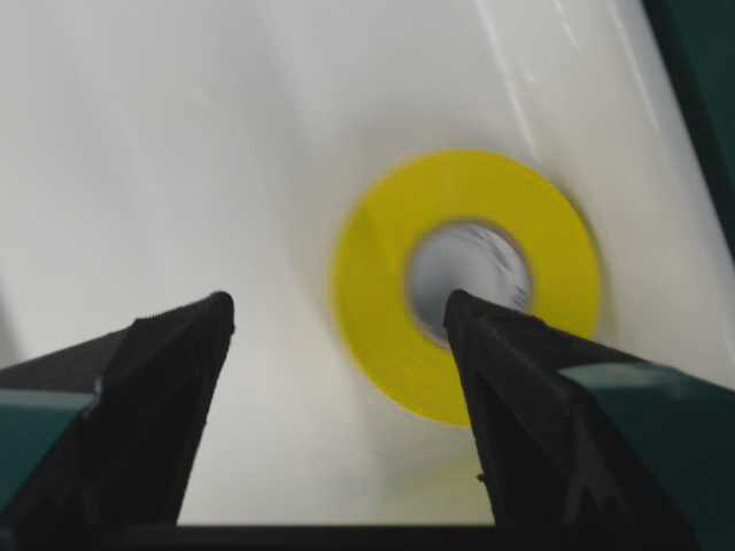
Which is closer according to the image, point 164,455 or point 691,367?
point 164,455

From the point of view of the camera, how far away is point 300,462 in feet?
0.703

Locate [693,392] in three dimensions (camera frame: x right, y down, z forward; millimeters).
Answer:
(40, 13, 91)

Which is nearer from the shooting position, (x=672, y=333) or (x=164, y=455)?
(x=164, y=455)

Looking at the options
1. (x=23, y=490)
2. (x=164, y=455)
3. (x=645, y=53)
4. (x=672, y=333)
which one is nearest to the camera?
(x=23, y=490)

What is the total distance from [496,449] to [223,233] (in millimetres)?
118

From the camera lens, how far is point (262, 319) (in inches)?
8.43

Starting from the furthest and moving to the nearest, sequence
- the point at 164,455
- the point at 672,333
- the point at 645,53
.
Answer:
the point at 672,333
the point at 645,53
the point at 164,455

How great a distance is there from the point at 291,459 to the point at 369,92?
11.0 cm

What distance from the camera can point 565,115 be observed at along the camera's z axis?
21.6 centimetres

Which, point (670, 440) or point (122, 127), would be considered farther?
point (122, 127)

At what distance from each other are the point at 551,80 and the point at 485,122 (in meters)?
0.023

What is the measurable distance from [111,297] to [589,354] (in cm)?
14.5

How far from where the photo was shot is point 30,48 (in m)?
0.211

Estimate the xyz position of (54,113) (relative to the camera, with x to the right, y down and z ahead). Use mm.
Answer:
(-87, -49, 210)

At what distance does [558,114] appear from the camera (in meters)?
0.218

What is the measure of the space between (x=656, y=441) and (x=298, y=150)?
158mm

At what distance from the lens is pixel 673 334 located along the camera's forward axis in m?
0.212

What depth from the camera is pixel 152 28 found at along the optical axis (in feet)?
0.706

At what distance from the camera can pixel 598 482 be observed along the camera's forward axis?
0.265 ft

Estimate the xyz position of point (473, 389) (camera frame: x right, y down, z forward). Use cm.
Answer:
(2.0, 1.9, 13.5)

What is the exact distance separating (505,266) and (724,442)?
0.140 metres

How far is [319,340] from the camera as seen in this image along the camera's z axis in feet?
0.712
